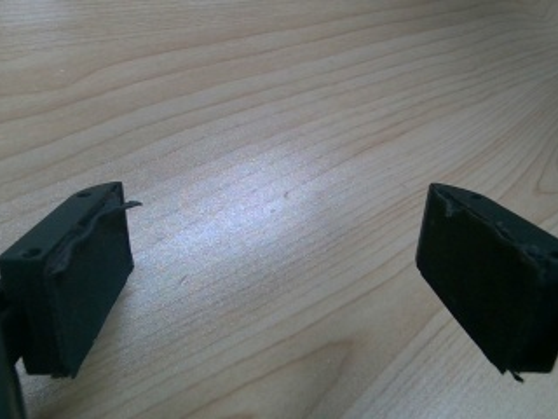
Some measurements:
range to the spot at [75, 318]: 6.9 cm.
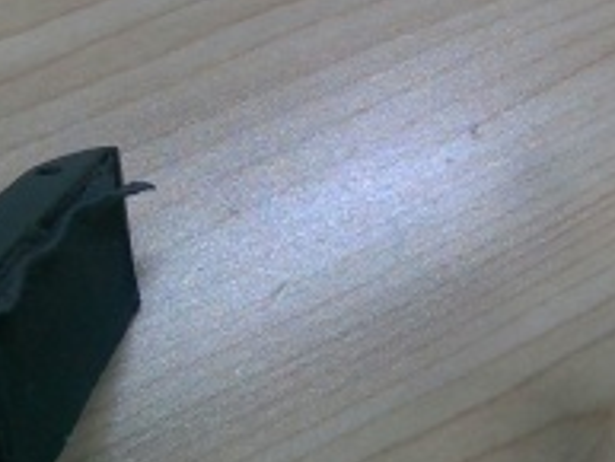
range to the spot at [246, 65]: 12.6 cm.
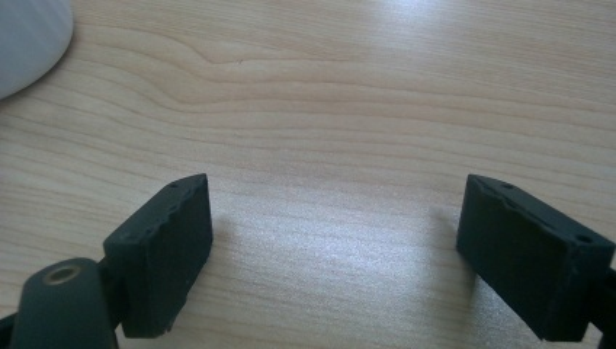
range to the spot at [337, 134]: 12.5 cm.
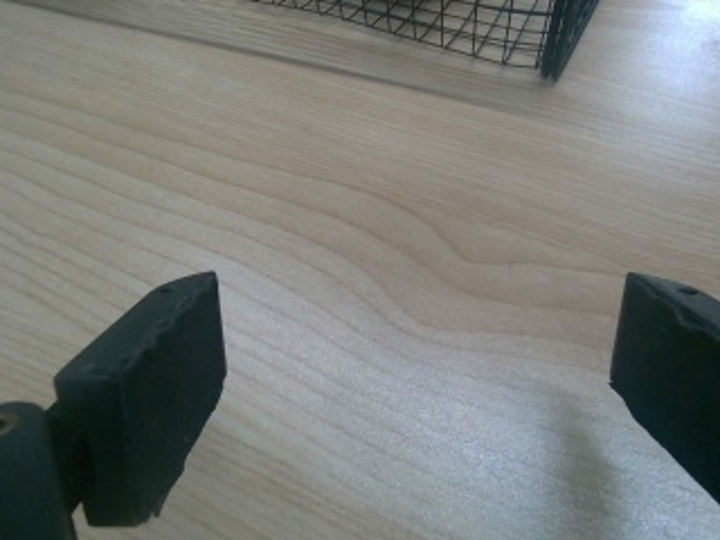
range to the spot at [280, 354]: 13.6 cm.
